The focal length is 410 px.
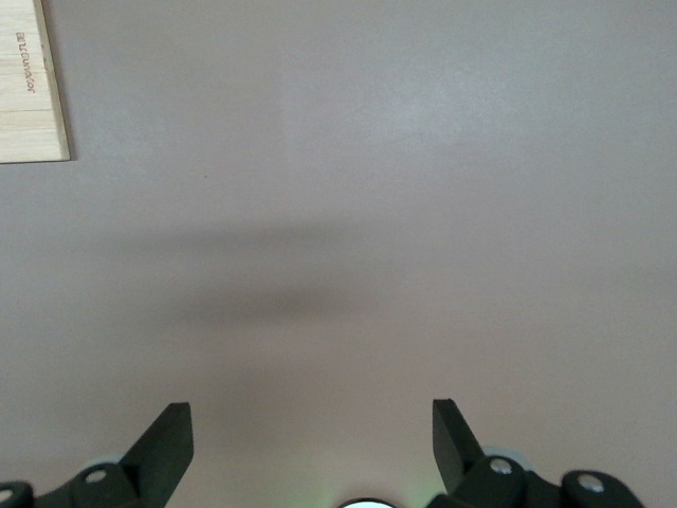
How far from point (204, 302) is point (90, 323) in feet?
0.60

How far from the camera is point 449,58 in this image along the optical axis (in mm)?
500

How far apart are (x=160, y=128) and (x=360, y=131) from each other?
0.26 m

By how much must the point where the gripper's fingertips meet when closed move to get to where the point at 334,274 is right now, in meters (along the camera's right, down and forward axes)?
(0.002, -0.033, 0.409)

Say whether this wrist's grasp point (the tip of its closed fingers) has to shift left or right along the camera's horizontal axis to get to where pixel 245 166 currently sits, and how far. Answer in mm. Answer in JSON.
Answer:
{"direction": "left", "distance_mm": 116}

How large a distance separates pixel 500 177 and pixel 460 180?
0.170 ft

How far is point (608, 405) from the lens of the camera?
23.49 inches

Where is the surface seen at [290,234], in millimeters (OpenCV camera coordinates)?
(-70, -29, 562)

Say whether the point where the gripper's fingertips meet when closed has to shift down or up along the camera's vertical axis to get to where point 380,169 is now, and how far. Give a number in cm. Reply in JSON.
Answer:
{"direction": "up", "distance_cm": 17.2}

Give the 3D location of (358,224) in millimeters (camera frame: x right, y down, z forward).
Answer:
(23, -42, 555)

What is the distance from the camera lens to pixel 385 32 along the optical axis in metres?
0.50

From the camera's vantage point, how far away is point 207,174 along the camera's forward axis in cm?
54.9

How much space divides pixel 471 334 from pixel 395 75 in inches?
14.37

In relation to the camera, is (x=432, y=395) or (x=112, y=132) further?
(x=432, y=395)

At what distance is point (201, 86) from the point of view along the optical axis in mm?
523

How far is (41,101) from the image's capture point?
52.1cm

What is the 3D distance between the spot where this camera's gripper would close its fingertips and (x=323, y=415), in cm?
49.9

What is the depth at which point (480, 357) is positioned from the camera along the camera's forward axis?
59.0cm

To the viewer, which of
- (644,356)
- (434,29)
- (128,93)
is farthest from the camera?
(644,356)

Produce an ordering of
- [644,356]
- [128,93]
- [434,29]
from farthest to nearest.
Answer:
1. [644,356]
2. [128,93]
3. [434,29]

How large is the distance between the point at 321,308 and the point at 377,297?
8.1 cm

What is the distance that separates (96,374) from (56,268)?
17.4cm

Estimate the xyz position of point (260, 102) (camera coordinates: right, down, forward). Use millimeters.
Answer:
(-103, -197, 524)

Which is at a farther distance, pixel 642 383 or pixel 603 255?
pixel 642 383

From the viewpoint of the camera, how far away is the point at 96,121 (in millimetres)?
540

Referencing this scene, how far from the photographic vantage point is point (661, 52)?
1.594ft

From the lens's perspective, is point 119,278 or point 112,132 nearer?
point 112,132
